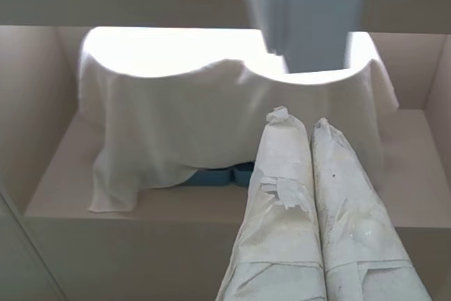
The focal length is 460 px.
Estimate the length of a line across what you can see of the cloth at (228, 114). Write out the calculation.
True size ~ 58.5 cm
Edge pixels: (88, 120), (396, 108)
Apparent size = sqrt((396 - 88)**2 + (120 - 108)**2) = 308 px
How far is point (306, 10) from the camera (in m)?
0.235
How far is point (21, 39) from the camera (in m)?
0.806
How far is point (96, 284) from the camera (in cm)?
99.9
